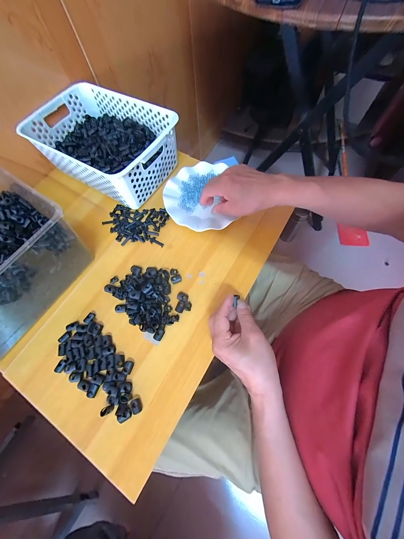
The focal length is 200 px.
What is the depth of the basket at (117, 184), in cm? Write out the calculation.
Edge pixels: (44, 104), (172, 171)
True span ~ 33.6 cm
Span in pixels = sqrt((172 - 44)**2 + (171 - 104)**2) = 144 px
Distance from the camera = focal length * true span / span in pixels = 200 * 33.6 / 144 = 46.7 cm
